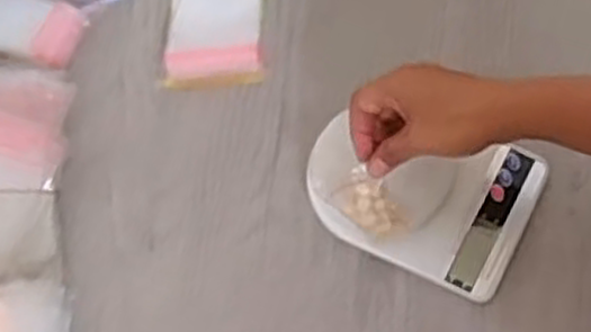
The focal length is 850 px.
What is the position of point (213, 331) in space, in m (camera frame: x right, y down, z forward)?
(-0.063, 0.131, 0.697)

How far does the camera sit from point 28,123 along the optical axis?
0.728 meters

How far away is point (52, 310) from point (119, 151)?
14.2 cm

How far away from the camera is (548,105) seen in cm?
51.8

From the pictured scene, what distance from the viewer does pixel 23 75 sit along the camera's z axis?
2.477ft

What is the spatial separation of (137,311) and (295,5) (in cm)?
29.7

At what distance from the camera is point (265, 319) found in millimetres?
688

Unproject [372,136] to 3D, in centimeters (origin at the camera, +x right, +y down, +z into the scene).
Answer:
(5.5, -2.1, 60.9)

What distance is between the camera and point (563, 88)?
51.8cm

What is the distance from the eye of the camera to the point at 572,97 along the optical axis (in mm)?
510

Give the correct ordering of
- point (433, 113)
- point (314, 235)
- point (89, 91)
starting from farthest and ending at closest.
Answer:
point (89, 91) → point (314, 235) → point (433, 113)

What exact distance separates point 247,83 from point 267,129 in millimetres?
46

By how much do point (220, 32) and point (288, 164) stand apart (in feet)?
0.434

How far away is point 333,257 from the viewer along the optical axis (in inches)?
27.31

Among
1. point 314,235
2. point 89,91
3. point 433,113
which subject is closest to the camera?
point 433,113

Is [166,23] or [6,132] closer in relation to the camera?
[6,132]

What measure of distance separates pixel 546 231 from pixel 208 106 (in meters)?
0.313

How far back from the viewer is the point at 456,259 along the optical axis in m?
0.658

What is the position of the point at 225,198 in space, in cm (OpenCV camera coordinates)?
(-5.6, 2.8, 73.9)

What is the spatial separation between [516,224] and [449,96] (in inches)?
6.67

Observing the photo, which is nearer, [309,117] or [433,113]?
[433,113]

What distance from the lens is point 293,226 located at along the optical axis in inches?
28.17
